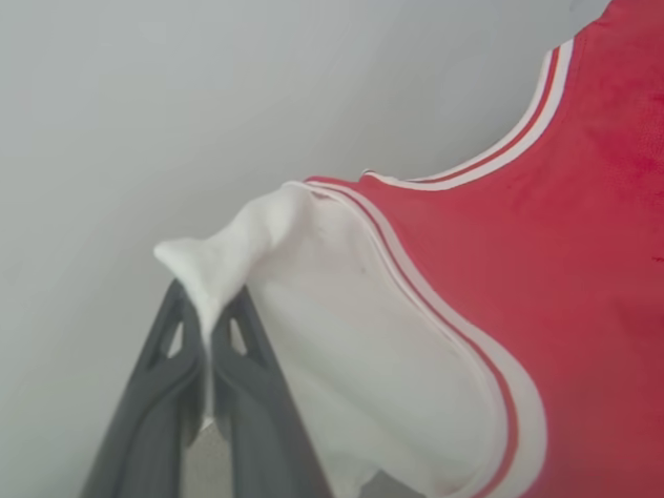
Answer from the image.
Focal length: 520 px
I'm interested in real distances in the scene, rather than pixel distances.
A straight line from point (169, 172) to point (42, 59) would be 139 mm long.
From where the picture was taken, point (49, 443) is about 503 mm away.
From where the picture was taken, point (42, 59) is about 338 mm away.
The distance between the camera and point (169, 172) comes out to 439 mm.
